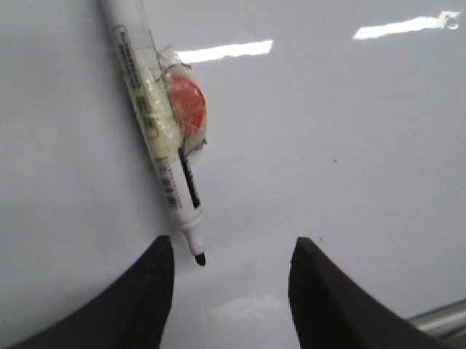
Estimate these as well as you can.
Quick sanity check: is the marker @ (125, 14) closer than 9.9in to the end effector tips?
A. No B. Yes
B
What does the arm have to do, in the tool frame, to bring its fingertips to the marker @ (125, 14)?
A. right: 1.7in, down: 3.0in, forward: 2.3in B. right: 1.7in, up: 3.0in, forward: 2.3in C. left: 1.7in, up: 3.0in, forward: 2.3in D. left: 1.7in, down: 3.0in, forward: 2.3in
C
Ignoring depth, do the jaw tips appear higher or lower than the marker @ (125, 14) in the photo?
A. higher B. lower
B
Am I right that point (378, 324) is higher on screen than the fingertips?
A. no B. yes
A
